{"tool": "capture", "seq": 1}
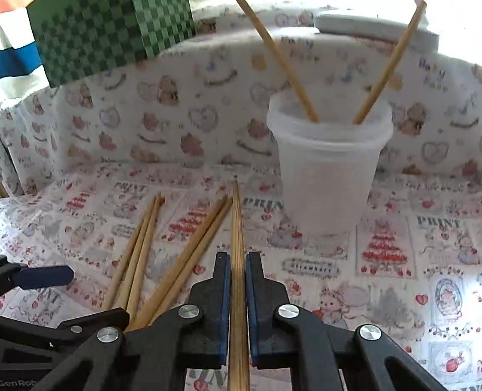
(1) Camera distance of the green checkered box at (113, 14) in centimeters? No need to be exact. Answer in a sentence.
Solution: The distance between the camera and the green checkered box at (113, 14) comes out to 19 centimetres.
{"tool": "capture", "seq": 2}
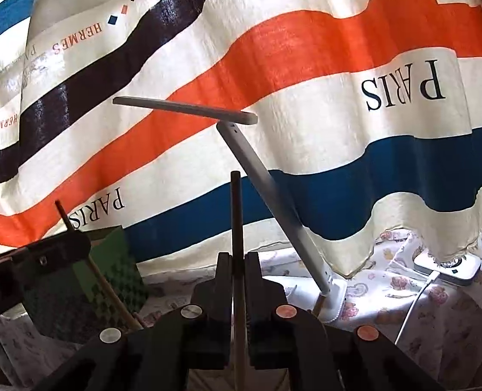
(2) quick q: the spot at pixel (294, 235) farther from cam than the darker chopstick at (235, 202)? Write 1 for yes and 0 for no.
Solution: 1
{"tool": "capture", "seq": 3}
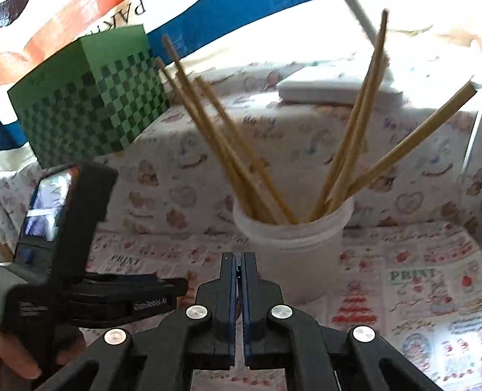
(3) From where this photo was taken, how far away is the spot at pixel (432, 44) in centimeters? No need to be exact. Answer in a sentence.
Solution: The camera is separated from the spot at pixel (432, 44) by 25 centimetres.
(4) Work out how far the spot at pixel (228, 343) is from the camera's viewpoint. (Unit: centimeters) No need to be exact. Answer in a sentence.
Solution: From the look of it, the spot at pixel (228, 343) is 7 centimetres from the camera.
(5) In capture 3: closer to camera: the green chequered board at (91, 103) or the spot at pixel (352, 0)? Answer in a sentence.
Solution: Between the green chequered board at (91, 103) and the spot at pixel (352, 0), the lens is nearest to the spot at pixel (352, 0).
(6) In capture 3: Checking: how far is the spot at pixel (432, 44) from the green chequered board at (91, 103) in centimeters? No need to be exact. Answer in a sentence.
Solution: A straight line from the spot at pixel (432, 44) to the green chequered board at (91, 103) would be 44 centimetres long.
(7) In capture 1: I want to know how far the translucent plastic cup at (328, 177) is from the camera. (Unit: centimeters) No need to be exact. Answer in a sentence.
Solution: The translucent plastic cup at (328, 177) lies at roughly 17 centimetres from the camera.
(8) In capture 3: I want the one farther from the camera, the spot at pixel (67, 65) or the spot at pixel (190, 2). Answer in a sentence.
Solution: Between the spot at pixel (67, 65) and the spot at pixel (190, 2), the one lying at greater depth is the spot at pixel (190, 2).
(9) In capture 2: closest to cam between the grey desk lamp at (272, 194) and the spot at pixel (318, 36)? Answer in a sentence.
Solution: When the grey desk lamp at (272, 194) and the spot at pixel (318, 36) are compared by distance to the camera, the closer is the spot at pixel (318, 36).
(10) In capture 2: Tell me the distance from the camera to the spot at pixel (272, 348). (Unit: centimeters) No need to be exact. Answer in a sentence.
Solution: The spot at pixel (272, 348) lies at roughly 7 centimetres from the camera.
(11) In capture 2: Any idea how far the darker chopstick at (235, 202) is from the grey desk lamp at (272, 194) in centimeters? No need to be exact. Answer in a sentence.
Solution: The distance of the darker chopstick at (235, 202) from the grey desk lamp at (272, 194) is about 13 centimetres.
